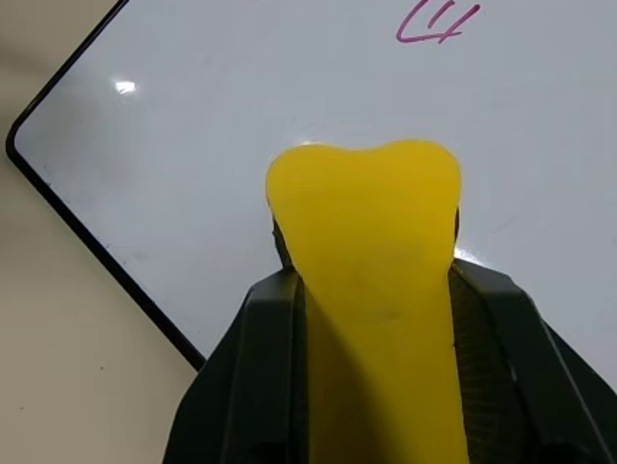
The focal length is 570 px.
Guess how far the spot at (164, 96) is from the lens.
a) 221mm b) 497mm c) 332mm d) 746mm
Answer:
a
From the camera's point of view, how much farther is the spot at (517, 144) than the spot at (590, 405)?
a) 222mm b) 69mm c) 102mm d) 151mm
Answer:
c
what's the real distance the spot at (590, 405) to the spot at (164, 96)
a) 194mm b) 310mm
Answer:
a
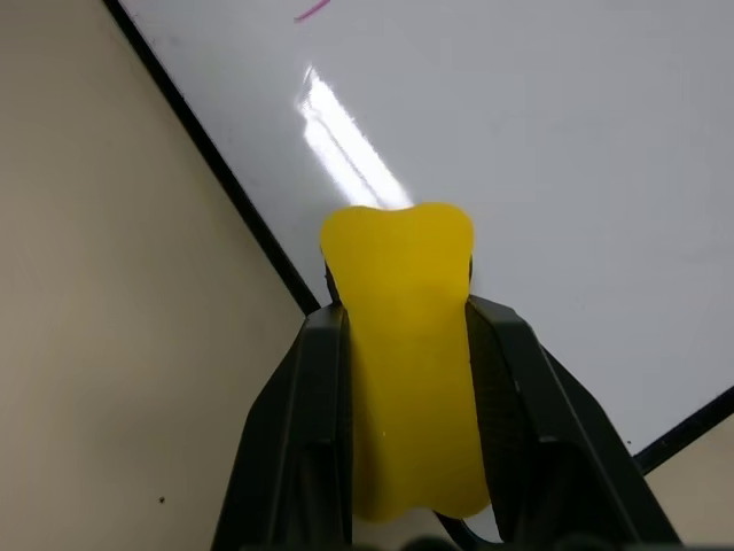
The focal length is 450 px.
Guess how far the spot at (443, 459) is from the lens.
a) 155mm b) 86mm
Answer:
b
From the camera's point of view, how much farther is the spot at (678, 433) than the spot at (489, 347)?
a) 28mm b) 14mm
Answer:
a
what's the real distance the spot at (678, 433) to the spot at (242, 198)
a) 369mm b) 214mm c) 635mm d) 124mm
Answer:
d
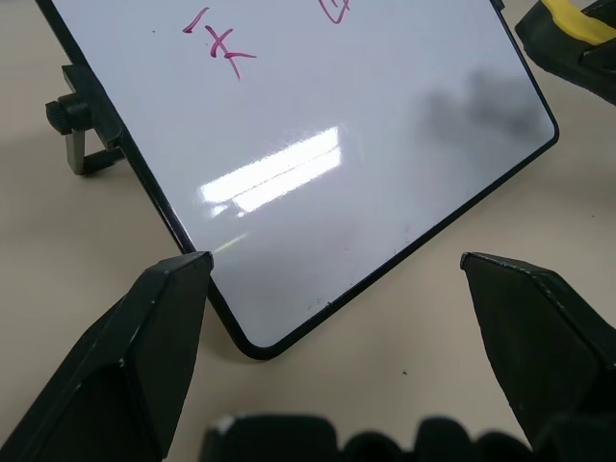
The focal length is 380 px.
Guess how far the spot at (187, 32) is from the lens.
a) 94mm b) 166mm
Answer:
b
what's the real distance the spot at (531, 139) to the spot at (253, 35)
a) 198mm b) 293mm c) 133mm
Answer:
a
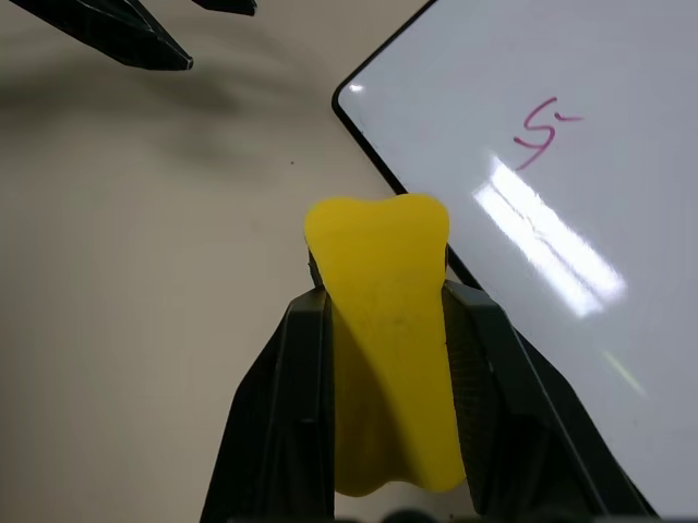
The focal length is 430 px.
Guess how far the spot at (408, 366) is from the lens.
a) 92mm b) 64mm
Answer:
a
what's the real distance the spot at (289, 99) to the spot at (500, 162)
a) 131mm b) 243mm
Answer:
a
